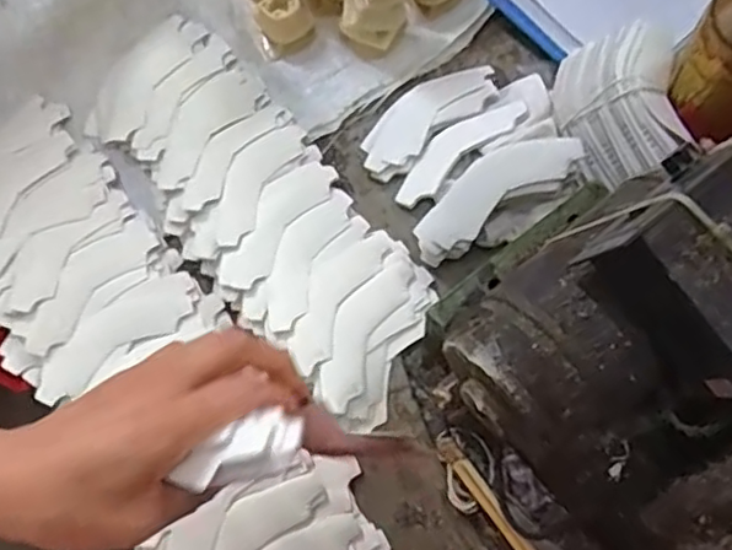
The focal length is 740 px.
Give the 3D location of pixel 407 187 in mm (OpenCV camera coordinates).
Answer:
(31, -67, 566)

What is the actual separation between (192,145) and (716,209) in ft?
1.290

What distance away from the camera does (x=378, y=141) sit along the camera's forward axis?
0.584m

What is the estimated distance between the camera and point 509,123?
1.848 feet

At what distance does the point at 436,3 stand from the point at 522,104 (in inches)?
5.02

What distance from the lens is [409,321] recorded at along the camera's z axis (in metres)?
0.523

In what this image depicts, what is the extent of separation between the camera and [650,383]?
1.208ft

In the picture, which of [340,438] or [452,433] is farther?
[452,433]

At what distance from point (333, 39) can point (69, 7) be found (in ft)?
0.787

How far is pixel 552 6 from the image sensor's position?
0.607 m

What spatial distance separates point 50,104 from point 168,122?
108mm

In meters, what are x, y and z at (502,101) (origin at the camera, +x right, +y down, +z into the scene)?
(0.108, -0.136, 0.580)

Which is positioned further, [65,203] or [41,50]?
[41,50]

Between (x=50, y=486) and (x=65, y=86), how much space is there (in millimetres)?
454

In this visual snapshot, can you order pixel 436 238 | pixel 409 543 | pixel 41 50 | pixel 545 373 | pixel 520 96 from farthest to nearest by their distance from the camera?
pixel 41 50 > pixel 520 96 > pixel 436 238 > pixel 409 543 > pixel 545 373

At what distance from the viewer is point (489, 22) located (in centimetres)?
63.1

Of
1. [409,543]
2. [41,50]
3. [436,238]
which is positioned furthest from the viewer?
[41,50]

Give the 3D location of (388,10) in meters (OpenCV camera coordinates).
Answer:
(0.018, -0.209, 0.583)

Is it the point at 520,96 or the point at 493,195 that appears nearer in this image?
the point at 493,195

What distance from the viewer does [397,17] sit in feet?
1.942

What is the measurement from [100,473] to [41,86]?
461 mm

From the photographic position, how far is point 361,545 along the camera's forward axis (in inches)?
18.40

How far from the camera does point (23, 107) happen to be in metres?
0.616
